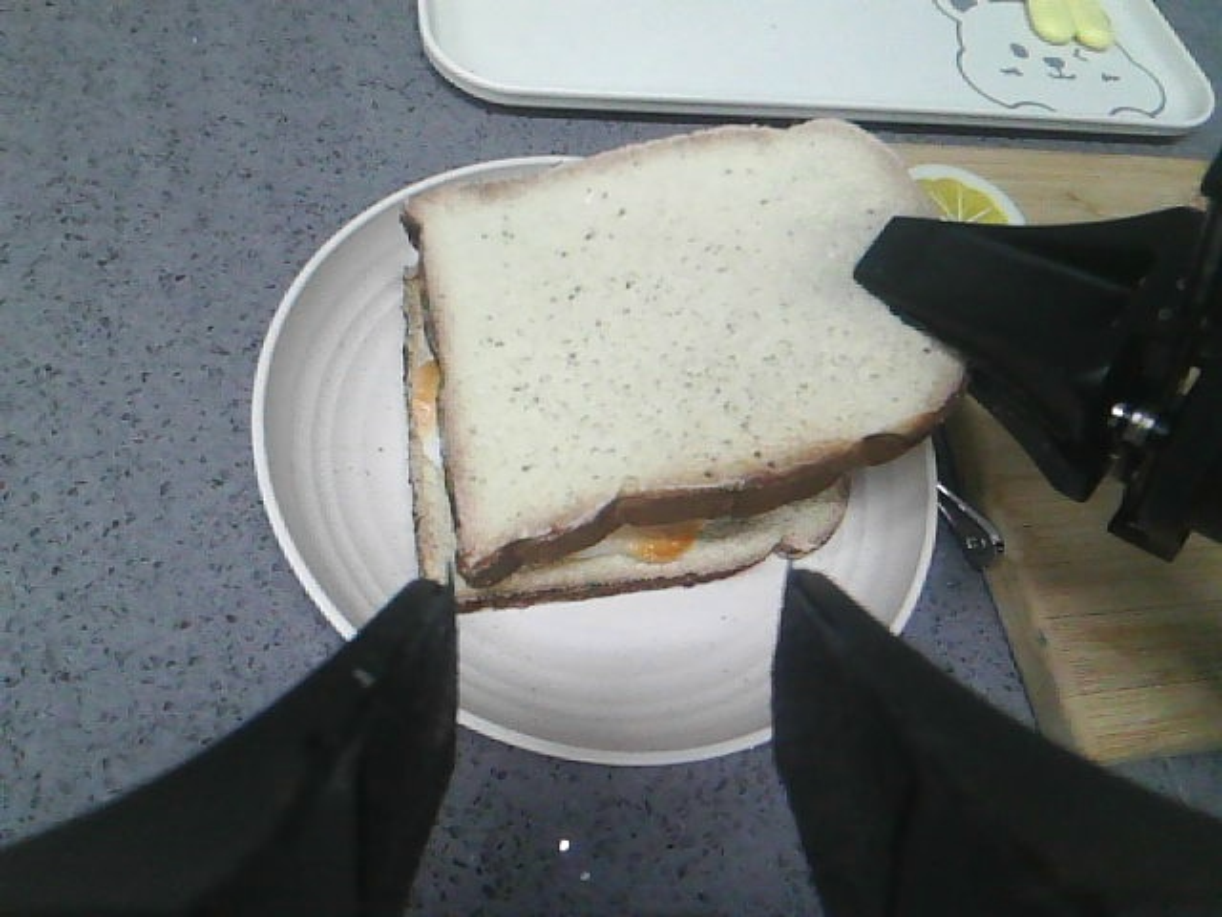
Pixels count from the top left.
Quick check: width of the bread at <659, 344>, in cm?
11.2cm

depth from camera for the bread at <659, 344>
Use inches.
9.2in

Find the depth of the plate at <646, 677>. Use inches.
10.0in

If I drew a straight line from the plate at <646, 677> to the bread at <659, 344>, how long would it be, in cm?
9.1cm

